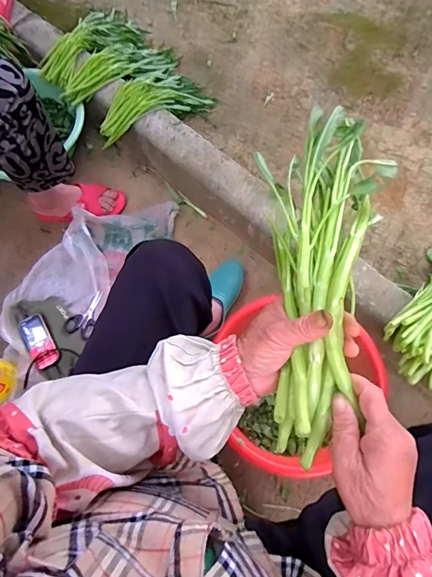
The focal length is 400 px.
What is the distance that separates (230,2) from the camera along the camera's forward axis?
125.8 centimetres

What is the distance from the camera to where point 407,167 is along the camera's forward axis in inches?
41.75

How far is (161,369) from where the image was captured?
0.354 m

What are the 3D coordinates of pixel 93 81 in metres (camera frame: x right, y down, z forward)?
(-0.317, -0.532, 1.031)

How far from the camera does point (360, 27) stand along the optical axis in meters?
1.204

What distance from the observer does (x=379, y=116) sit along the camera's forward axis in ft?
3.662

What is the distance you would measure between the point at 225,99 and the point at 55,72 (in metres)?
0.451

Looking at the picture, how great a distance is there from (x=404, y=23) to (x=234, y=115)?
2.056ft

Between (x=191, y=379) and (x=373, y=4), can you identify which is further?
(x=373, y=4)

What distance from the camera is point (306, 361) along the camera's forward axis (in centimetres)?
35.2

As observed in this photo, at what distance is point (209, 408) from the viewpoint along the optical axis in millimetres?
350

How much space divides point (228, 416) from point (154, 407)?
7.2 cm

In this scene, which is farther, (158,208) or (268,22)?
(268,22)

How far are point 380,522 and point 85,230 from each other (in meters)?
0.895

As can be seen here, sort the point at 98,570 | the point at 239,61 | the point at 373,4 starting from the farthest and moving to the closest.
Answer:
1. the point at 373,4
2. the point at 239,61
3. the point at 98,570

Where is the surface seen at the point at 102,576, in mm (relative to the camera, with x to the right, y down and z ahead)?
(-63, 159, 217)

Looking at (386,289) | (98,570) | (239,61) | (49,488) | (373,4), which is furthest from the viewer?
(373,4)

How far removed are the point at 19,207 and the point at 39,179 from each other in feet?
0.929

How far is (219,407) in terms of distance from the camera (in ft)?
1.166

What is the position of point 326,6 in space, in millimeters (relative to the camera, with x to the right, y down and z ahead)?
(352, -896, 1290)

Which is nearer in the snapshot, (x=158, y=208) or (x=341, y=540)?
(x=341, y=540)

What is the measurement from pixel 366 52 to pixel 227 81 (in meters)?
0.422

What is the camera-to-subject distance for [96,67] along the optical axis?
102.9 centimetres
